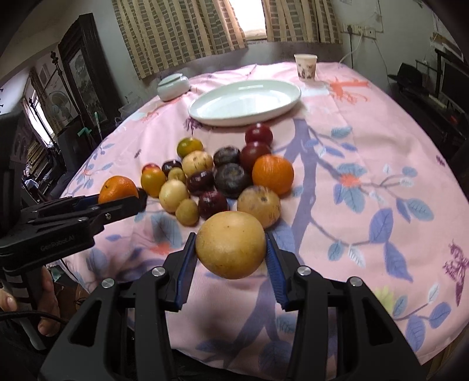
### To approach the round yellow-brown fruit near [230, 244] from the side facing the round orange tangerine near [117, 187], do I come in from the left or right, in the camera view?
left

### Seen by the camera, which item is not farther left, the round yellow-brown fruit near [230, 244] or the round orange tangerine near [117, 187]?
the round yellow-brown fruit

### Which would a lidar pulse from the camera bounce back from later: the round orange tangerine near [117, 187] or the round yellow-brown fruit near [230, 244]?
the round orange tangerine

